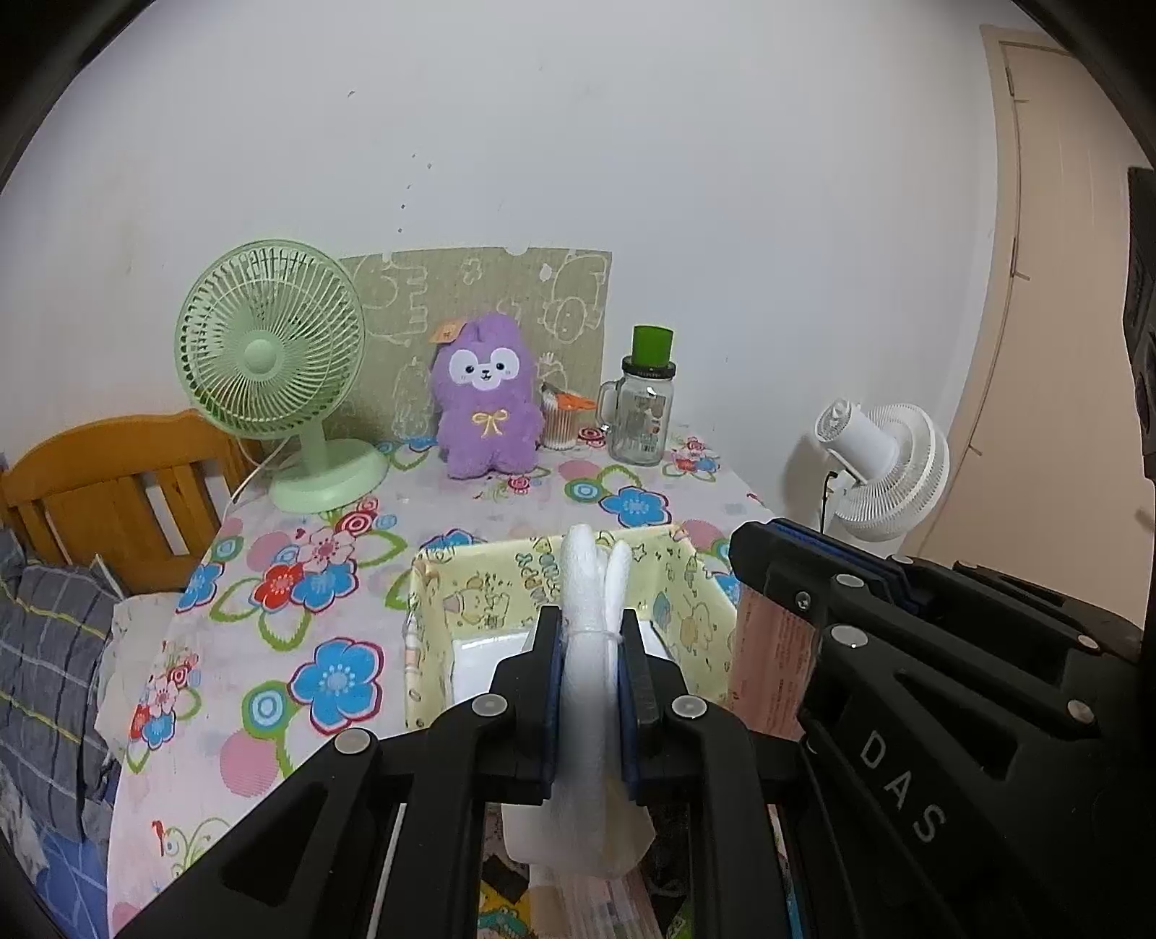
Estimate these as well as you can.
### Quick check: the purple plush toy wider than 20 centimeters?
no

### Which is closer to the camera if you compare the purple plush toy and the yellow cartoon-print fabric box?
yellow cartoon-print fabric box

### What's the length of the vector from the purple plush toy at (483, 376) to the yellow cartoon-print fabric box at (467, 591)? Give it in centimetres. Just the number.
32.2

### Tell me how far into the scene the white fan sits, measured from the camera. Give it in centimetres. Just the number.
67.4

